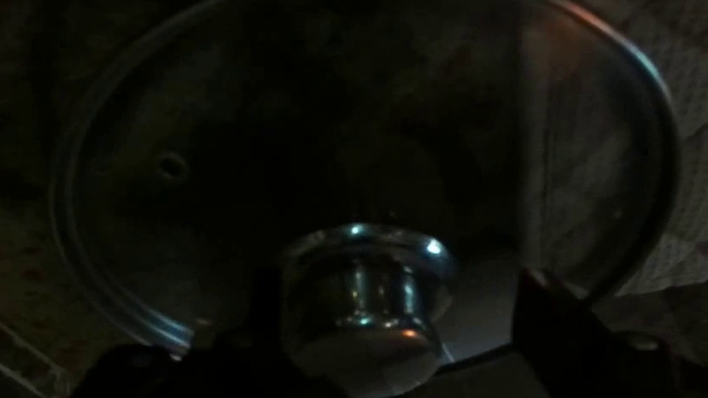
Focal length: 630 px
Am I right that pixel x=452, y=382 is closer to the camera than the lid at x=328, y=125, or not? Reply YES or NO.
NO.

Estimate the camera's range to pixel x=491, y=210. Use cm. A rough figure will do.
21

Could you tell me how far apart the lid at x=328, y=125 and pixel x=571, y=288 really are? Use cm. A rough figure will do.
12

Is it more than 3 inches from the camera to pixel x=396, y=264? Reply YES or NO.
YES.

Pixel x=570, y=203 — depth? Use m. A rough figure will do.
0.21

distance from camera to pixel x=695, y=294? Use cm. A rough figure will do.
28

